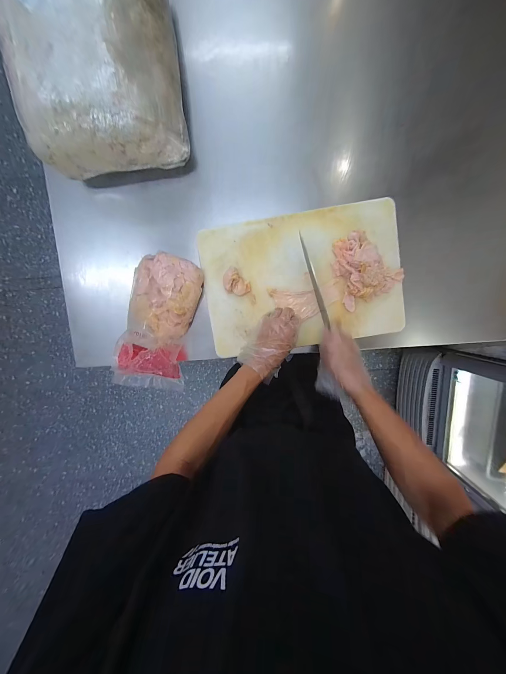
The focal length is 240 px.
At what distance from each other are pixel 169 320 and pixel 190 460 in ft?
1.01

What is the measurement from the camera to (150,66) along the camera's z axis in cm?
41.6

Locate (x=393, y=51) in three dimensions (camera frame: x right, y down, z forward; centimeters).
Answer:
(33.7, -68.6, 57.7)

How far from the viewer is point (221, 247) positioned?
1.741 ft

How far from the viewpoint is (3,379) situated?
1.57 metres

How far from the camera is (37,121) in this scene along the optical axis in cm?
41.0

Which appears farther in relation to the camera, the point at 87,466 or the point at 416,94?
the point at 87,466

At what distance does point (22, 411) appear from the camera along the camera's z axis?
1556 millimetres

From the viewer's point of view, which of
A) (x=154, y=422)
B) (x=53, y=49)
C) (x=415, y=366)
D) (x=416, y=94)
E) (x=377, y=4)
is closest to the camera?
(x=53, y=49)

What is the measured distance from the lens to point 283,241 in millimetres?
537

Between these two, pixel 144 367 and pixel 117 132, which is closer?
pixel 117 132

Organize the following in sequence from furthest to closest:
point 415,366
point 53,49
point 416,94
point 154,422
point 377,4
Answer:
point 154,422 → point 415,366 → point 416,94 → point 377,4 → point 53,49

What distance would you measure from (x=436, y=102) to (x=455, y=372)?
970mm

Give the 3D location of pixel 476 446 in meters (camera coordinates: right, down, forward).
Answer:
(0.951, 0.467, 1.019)

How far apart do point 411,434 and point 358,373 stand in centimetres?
12.4

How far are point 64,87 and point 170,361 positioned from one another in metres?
0.49

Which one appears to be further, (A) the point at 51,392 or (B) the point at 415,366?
(A) the point at 51,392

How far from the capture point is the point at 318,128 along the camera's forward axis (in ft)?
2.31

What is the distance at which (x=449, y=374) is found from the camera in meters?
1.07

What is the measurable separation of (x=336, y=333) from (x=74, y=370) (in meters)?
1.63

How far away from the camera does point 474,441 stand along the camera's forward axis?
103.4 centimetres

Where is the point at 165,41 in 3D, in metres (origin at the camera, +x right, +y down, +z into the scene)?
(-0.160, -0.539, 0.438)

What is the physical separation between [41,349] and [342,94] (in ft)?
6.21
